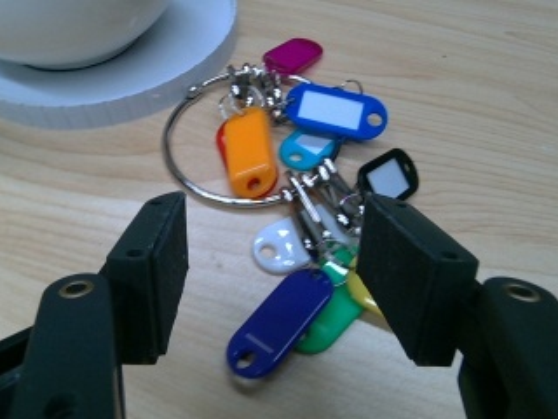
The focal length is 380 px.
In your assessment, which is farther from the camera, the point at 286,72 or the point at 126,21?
the point at 286,72

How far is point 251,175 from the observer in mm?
161

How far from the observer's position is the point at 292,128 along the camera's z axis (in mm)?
191

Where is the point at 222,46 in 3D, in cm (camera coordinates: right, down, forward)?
(-3.2, -9.0, 20.6)

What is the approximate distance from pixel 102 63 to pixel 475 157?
0.192 meters

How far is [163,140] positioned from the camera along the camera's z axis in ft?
0.583

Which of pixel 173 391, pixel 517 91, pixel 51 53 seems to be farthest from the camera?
pixel 517 91

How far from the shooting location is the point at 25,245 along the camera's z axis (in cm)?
14.6

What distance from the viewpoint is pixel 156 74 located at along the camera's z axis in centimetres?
18.5

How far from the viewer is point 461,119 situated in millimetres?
203

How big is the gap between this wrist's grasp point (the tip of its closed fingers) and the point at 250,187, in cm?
5.5

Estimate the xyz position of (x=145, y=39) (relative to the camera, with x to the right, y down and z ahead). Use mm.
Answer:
(-73, -93, 201)

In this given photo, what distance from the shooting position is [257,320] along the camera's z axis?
0.130 meters

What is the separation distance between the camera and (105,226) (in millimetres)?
154

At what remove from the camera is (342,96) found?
0.180 m

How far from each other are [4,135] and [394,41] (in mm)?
225

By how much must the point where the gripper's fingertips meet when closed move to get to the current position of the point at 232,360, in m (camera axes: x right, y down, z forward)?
(-0.013, 0.043, 0.011)

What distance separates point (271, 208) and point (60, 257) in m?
0.089

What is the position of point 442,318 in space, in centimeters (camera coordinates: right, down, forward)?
(3.1, 2.1, 7.5)

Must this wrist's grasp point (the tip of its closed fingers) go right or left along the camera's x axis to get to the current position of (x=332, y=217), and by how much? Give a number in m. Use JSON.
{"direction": "right", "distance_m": 0.023}

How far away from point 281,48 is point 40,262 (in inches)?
6.43

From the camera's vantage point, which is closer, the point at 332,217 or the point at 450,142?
the point at 332,217

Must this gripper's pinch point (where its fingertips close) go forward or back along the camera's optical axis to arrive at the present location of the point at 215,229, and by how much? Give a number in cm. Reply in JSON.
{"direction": "forward", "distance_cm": 4.4}

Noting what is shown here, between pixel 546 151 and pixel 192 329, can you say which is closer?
pixel 192 329

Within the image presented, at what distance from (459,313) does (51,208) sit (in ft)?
0.514

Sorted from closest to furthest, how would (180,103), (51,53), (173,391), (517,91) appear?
(173,391), (51,53), (180,103), (517,91)

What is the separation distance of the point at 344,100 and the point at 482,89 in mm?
90
